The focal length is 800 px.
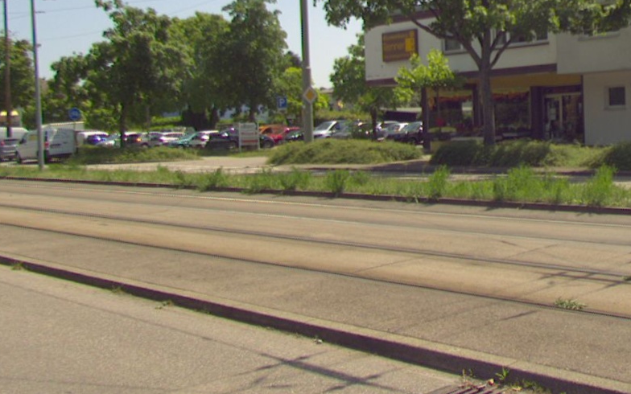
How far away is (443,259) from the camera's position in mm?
8724

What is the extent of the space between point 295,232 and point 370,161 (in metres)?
18.7

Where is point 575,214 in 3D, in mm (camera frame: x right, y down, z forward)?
(3964, 281, 11900)

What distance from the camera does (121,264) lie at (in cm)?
998

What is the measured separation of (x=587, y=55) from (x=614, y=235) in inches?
904

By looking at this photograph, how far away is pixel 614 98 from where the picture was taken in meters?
32.4

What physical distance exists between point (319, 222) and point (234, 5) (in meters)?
38.5

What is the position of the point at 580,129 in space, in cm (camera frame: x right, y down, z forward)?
(1192, -291, 3474)

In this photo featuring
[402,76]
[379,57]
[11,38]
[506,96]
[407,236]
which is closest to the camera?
[407,236]

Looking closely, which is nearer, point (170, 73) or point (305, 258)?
point (305, 258)

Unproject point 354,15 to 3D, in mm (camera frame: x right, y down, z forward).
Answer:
(1435, -6361, 28862)

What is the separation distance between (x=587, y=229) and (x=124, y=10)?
43.0 meters

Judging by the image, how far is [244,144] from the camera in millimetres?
48758

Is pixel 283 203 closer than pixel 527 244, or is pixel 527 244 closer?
pixel 527 244

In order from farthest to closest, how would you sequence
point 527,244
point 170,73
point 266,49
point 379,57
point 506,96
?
point 170,73 → point 266,49 → point 379,57 → point 506,96 → point 527,244

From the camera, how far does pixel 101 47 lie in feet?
169

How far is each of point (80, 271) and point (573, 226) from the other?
6.18 meters

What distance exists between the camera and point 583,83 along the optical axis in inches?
1305

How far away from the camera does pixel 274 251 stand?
10.2 meters

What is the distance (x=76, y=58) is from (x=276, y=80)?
39.2 feet

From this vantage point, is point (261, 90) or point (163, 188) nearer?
point (163, 188)

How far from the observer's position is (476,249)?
9.36m

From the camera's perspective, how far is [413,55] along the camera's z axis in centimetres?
3837
